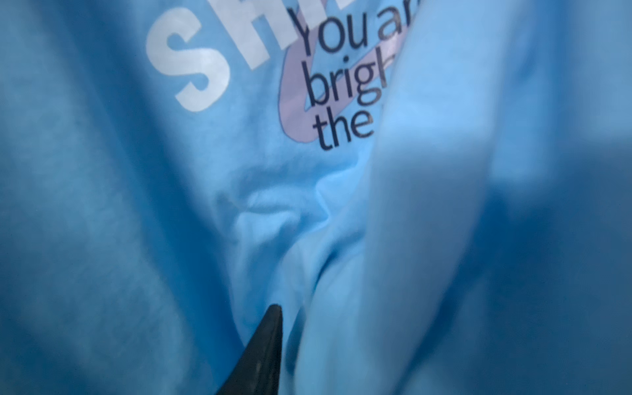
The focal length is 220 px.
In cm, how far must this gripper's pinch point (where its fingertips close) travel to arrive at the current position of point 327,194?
5.1

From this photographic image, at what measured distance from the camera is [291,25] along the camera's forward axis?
3.35 inches

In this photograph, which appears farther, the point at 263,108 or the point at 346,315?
the point at 263,108

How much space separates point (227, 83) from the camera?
0.09 meters

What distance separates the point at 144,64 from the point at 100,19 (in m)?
0.02

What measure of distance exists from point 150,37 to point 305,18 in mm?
58

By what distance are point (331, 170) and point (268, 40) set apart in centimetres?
5.5

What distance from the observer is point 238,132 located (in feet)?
0.31

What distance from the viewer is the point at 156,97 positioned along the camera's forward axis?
0.288 feet

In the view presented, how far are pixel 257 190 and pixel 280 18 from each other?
6.5 cm

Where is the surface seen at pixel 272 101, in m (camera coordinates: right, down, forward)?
(-0.017, -0.036, 0.094)

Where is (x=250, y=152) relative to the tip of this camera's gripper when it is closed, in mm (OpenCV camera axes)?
(-28, -67, 1)

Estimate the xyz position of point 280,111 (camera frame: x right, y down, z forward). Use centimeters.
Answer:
(-1.4, -3.3, 9.5)

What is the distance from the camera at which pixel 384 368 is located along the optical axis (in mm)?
64

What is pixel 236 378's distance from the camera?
6.1 centimetres

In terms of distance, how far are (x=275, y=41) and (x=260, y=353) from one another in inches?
4.08

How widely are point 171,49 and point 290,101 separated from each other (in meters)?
0.05

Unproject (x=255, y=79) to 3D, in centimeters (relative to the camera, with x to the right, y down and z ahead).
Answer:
(-2.4, -4.3, 9.0)

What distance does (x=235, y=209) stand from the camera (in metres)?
0.10

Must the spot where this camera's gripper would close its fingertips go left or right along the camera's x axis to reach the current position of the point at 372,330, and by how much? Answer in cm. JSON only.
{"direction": "right", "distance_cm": 1.7}

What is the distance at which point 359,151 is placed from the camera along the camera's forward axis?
3.97 inches

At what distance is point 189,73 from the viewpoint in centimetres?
8.7

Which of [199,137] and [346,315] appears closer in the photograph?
[346,315]
